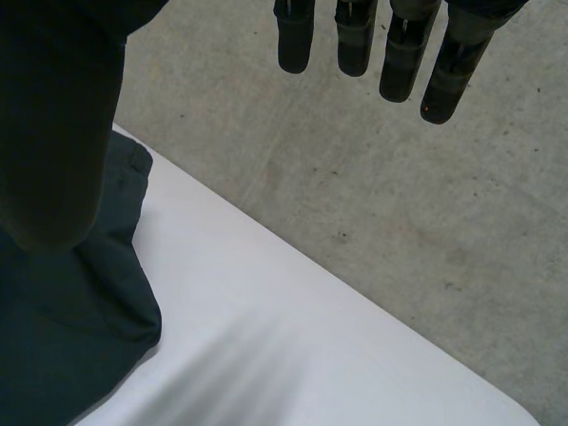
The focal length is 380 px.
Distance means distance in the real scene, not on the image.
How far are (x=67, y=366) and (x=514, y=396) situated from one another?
2.332 ft

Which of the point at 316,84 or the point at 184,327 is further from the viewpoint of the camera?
the point at 316,84

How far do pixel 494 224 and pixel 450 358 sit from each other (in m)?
0.256

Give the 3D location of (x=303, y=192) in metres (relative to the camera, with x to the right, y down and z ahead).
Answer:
(0.037, -0.040, 0.732)

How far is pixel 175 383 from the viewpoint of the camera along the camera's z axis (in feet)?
1.367

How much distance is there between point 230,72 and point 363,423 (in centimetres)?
64.5

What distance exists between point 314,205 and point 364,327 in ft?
0.786

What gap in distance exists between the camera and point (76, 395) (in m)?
0.348

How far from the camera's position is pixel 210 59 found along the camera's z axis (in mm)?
754

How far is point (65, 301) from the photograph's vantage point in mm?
390

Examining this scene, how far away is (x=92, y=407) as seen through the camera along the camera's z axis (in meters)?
0.358

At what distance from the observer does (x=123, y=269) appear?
420 millimetres

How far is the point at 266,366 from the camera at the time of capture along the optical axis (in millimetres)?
489

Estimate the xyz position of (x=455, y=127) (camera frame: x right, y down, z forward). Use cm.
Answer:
(28.6, -14.2, 62.3)

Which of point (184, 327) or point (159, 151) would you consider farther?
point (159, 151)

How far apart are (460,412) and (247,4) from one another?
800 millimetres

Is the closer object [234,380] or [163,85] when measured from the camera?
[234,380]

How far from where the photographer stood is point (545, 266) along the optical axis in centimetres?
61.1

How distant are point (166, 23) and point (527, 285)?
2.778 feet

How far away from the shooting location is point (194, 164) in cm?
80.4

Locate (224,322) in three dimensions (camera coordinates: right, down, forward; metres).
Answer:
(-0.082, 0.150, 0.513)
